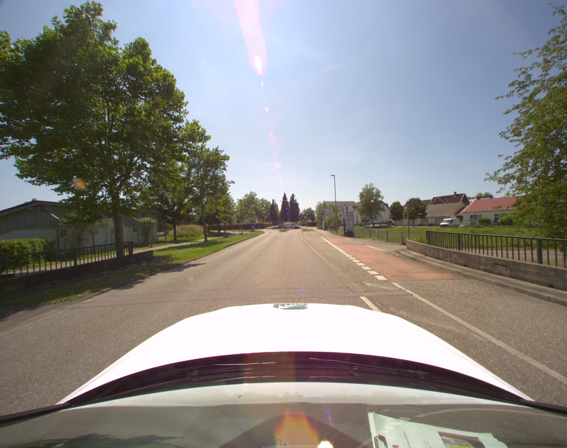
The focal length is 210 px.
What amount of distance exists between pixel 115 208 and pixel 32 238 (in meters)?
11.9

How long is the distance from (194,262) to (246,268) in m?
3.89

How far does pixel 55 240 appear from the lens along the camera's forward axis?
50.7 feet

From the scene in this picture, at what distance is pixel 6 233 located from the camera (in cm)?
1559

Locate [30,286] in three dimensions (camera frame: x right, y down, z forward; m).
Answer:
(-6.79, 1.66, 5.61)

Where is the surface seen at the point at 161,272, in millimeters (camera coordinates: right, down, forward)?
(-4609, 1785, 7782)

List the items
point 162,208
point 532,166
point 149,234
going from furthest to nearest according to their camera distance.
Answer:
point 162,208
point 149,234
point 532,166

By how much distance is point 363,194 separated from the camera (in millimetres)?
68190

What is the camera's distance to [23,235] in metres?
15.6

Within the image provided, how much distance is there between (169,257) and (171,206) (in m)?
22.9

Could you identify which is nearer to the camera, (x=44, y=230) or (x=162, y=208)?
(x=44, y=230)

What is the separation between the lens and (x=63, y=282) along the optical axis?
638 centimetres

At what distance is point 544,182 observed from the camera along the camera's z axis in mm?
7466

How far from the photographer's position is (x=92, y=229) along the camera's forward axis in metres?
18.1

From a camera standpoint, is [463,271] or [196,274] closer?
[463,271]

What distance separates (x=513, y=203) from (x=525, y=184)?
2.35 meters

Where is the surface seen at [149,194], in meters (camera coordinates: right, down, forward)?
(-10.64, -2.18, 16.41)

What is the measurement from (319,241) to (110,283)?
1501 cm

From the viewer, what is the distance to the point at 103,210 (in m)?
11.6

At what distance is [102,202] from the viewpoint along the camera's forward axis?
1046 centimetres

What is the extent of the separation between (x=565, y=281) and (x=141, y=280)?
1018 centimetres

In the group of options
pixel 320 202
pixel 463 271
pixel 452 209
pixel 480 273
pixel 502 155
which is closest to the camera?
pixel 480 273

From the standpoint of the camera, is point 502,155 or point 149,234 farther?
point 149,234
